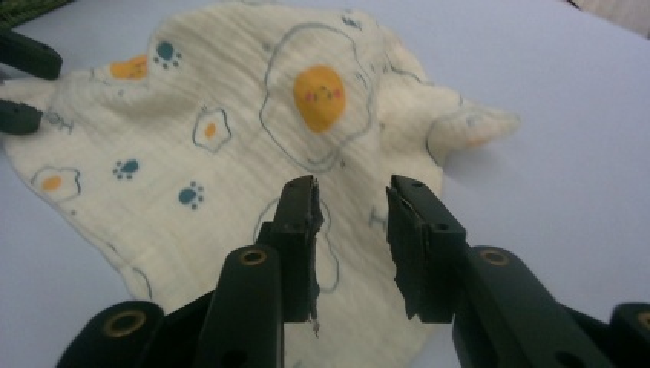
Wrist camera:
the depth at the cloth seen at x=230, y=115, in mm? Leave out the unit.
216
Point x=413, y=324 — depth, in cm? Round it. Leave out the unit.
17
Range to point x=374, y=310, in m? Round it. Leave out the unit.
0.17
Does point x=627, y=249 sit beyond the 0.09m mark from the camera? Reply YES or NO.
YES
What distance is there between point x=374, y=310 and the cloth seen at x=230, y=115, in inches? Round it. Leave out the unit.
6
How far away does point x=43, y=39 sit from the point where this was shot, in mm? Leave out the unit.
254
